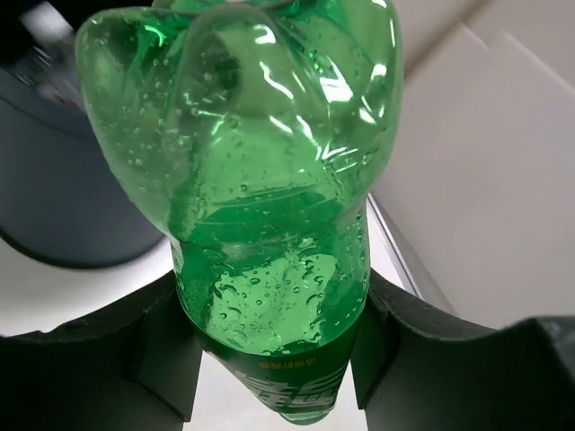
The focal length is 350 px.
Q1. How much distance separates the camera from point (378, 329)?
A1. 3.3 inches

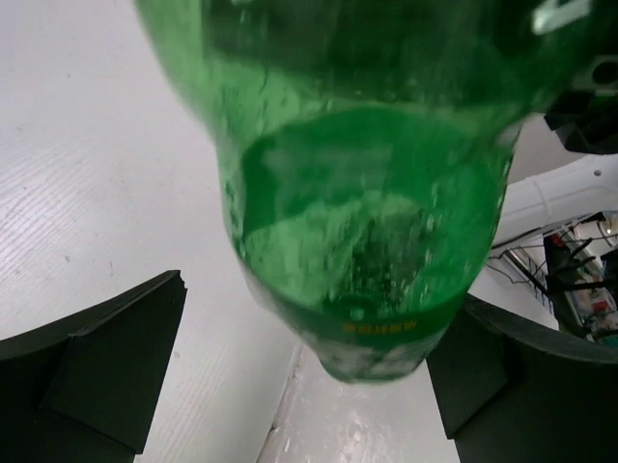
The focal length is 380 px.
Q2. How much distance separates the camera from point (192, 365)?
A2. 13.5 inches

